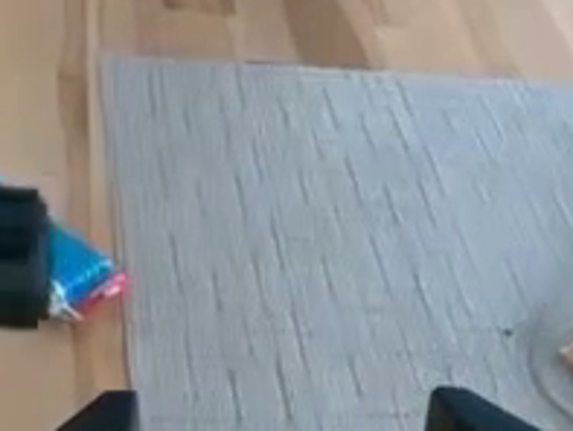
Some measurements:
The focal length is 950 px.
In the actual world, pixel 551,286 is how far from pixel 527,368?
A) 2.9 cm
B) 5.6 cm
B
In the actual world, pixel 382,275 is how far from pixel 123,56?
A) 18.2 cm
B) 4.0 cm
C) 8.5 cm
A
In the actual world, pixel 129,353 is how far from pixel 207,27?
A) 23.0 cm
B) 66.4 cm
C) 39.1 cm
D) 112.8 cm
A
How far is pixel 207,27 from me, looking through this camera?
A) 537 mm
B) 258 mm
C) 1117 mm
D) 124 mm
A
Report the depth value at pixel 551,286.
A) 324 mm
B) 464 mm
B
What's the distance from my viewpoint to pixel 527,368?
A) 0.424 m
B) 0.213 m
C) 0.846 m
A
